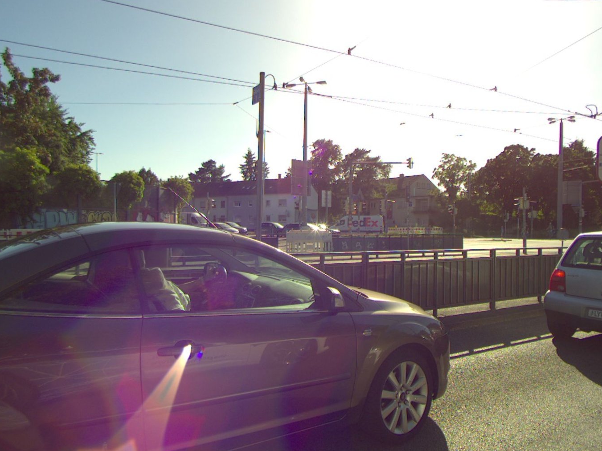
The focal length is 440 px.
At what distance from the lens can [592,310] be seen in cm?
549

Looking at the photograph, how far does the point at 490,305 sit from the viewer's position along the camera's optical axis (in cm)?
741

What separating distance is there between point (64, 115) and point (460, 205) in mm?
51211

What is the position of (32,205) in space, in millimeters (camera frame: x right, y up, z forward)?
(-12834, 946, 20200)

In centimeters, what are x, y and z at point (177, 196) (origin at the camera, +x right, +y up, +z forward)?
(-850, 194, 2954)

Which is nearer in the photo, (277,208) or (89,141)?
(89,141)

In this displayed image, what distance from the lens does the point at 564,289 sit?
19.1 ft

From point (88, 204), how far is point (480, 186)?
6276 centimetres

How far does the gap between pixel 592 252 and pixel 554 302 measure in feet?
2.50

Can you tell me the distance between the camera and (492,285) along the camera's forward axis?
25.2 ft

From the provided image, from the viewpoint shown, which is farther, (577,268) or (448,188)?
(448,188)

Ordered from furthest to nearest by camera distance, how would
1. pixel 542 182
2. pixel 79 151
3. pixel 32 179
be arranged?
pixel 542 182, pixel 79 151, pixel 32 179

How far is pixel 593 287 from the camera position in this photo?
18.1ft

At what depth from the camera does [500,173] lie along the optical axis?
7560cm

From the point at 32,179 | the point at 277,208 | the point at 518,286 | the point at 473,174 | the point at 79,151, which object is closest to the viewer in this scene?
the point at 518,286

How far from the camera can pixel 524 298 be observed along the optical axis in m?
8.40

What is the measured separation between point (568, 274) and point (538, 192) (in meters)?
65.9

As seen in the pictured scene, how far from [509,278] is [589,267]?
242cm

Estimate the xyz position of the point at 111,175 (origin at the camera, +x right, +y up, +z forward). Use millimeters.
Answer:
(-10441, 2645, 23492)

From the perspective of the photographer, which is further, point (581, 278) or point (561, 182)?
point (561, 182)

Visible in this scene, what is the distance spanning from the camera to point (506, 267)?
310 inches

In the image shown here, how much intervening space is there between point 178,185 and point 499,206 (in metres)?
58.0

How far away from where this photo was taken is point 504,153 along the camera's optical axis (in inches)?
2743
